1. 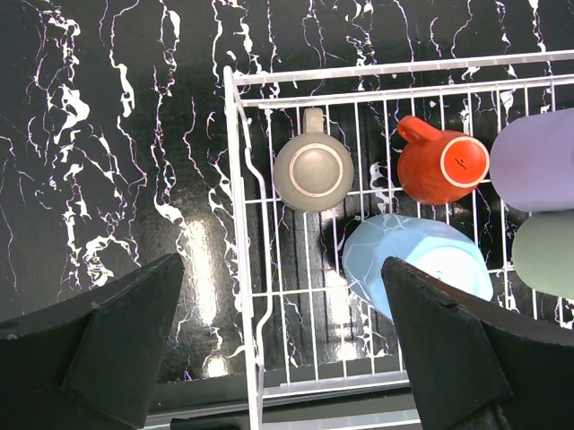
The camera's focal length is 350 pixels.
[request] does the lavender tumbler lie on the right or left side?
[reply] Right.
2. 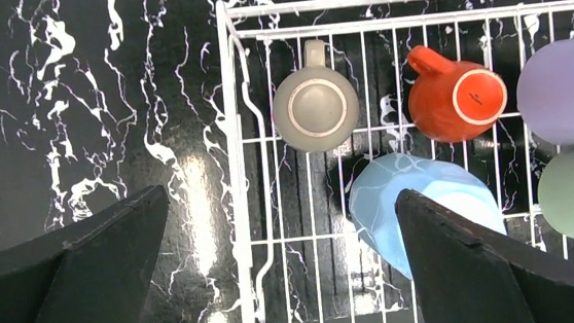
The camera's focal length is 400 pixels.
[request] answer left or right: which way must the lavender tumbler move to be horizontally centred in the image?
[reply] Left.
